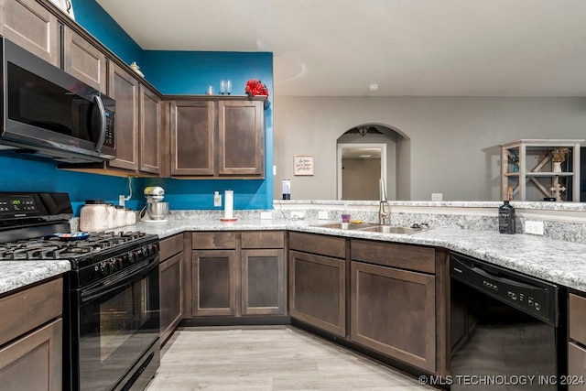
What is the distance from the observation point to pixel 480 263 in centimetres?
141

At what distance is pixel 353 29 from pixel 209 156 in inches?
71.1

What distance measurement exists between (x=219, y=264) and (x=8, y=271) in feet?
5.27

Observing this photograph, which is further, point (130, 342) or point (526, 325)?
point (130, 342)

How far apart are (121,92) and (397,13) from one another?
2.31 m

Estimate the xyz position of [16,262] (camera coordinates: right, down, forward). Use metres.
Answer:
(-1.06, 0.26, 1.13)

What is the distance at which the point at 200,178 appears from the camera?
9.66ft

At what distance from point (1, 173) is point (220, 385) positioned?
1702 mm

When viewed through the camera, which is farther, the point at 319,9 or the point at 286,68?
the point at 286,68

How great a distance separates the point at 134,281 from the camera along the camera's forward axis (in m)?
1.63

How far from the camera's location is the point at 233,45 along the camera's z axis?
3.06m

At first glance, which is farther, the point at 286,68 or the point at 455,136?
the point at 455,136

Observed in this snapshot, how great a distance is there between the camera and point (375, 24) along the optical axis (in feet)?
8.78

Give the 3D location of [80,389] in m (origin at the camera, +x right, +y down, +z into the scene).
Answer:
(-0.84, 0.77, 1.18)

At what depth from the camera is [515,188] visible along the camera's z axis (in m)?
4.57

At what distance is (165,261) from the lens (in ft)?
7.02

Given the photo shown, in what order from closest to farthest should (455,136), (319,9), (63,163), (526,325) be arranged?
(526,325)
(63,163)
(319,9)
(455,136)

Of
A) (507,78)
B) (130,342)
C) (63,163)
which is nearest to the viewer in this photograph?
(130,342)

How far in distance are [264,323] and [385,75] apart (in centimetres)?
333

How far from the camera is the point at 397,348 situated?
6.11 ft

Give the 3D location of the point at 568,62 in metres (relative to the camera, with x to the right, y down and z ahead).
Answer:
(3.28, -1.58, 3.54)

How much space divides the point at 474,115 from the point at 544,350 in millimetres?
4615

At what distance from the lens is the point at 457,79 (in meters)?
4.03
